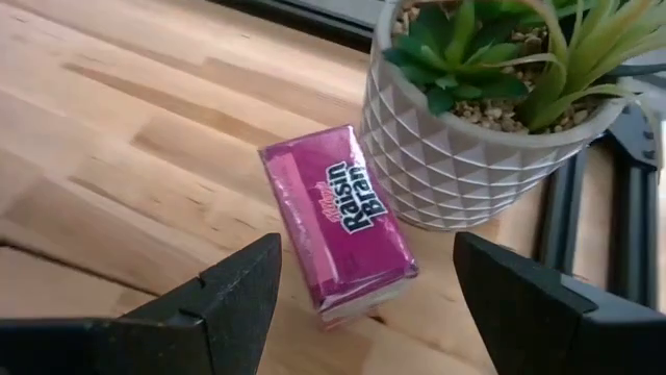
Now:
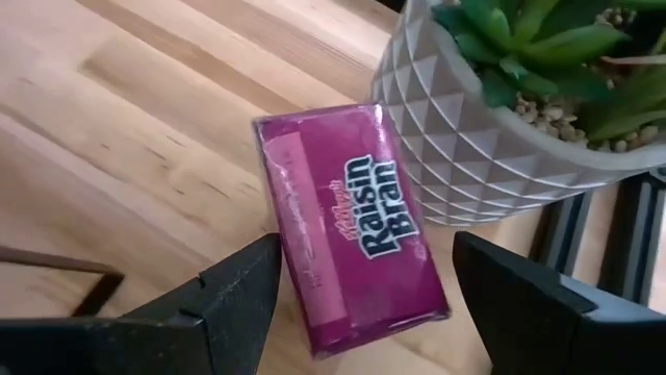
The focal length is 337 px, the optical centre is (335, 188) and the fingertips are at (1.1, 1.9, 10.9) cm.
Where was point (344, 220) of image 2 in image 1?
[329, 208]
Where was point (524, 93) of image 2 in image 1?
[469, 101]
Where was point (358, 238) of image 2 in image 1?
[340, 220]
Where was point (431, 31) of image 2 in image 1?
[385, 68]
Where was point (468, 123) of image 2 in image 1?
[425, 130]
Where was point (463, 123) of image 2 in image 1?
[422, 131]
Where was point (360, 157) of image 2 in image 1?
[338, 163]
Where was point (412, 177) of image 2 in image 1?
[401, 185]
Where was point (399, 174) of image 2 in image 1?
[369, 170]
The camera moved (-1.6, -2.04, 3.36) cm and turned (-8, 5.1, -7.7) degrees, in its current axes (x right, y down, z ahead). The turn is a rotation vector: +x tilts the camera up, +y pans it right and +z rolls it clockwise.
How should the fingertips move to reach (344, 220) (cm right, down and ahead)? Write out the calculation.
Same point in image 1: (329, 208)
Lens distortion: small
With the camera's turn undone = (329, 208) rotated by (8, -5.1, 7.7) degrees = (299, 158)
Shift in y = 158 − 220 = -62 px
Pixels from centre = 158 − 188 = -30 px
Depth = (focal length × move down − pixels from centre × move ahead) ÷ shift = (337 × (-2.04) − (-30) × 3.36) ÷ (-62) = (-687.48 − (-100.8)) ÷ (-62) = -586.68 ÷ (-62) = 9.5 cm
Right of the camera = (x − centre x) × depth ÷ focal length = (344 − 335) × 9.5 ÷ 337 = 0.3 cm
Down from the camera = (y − centre y) × depth ÷ focal length = (220 − 188) × 9.5 ÷ 337 = 0.9 cm
From the fingertips = (right, down, depth) − fingertips = (0.3, 0.9, 9.5) − (1.1, 1.9, 10.9) = (-0.8, -1.0, -1.4) cm
Would closing now pinch that exact spot? maybe
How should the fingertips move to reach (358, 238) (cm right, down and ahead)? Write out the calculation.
Same point in image 1: (340, 220)
Lens distortion: small
With the camera's turn undone = (340, 220) rotated by (8, -5.1, 7.7) degrees = (309, 171)
Shift in y = 171 − 238 = -67 px
Pixels from centre = 171 − 188 = -17 px
Depth = (focal length × move down − pixels from centre × move ahead) ÷ shift = (337 × (-2.04) − (-17) × 3.36) ÷ (-67) = (-687.48 − (-57.12)) ÷ (-67) = -630.36 ÷ (-67) = 9.4 cm
Right of the camera = (x − centre x) × depth ÷ focal length = (358 − 335) × 9.4 ÷ 337 = 0.6 cm
Down from the camera = (y − centre y) × depth ÷ focal length = (238 − 188) × 9.4 ÷ 337 = 1.4 cm
From the fingertips = (right, down, depth) − fingertips = (0.6, 1.4, 9.4) − (1.1, 1.9, 10.9) = (-0.5, -0.5, -1.5) cm
Would closing now pinch that exact spot? yes
